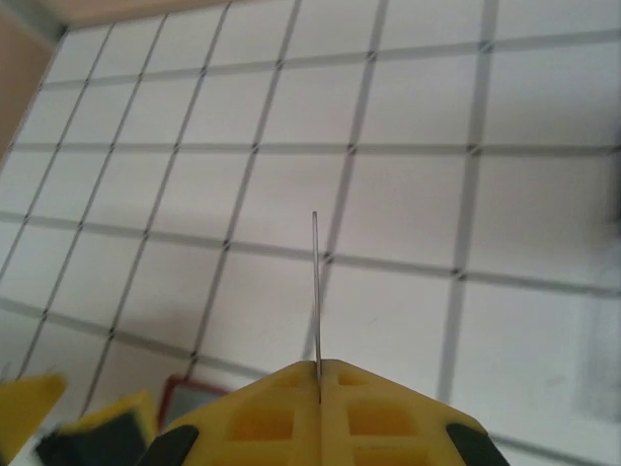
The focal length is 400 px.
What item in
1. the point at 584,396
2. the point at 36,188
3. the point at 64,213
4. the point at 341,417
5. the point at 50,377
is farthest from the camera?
the point at 36,188

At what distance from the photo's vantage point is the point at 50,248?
0.450 meters

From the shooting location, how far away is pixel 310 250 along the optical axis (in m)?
0.331

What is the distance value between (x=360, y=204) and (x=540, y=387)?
0.583 feet

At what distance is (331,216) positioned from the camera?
335 millimetres

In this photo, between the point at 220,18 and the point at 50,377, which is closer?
the point at 50,377

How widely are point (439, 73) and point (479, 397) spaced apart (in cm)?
26.0

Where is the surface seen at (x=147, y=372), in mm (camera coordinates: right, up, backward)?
(-143, -122, -347)

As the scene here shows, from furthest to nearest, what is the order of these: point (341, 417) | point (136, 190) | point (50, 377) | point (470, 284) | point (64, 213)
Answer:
point (64, 213) > point (136, 190) > point (50, 377) > point (470, 284) > point (341, 417)

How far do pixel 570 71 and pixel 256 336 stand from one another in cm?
31.9

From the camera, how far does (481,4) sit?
0.354 m

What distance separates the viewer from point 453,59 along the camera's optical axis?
34.5 cm

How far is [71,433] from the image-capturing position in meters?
0.210

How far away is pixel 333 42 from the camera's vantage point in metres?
0.402

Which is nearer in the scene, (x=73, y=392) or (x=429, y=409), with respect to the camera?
(x=429, y=409)

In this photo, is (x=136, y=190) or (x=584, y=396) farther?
(x=136, y=190)

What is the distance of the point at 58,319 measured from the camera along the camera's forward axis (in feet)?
1.337

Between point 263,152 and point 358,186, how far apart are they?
0.105 meters

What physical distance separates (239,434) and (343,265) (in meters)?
0.249

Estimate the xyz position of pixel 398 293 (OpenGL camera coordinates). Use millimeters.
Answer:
(65, -44, -293)

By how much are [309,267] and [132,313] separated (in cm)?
18.1

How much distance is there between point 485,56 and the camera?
1.097 feet

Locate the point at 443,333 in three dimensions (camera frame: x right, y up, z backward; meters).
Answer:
(0.091, -0.069, -0.272)
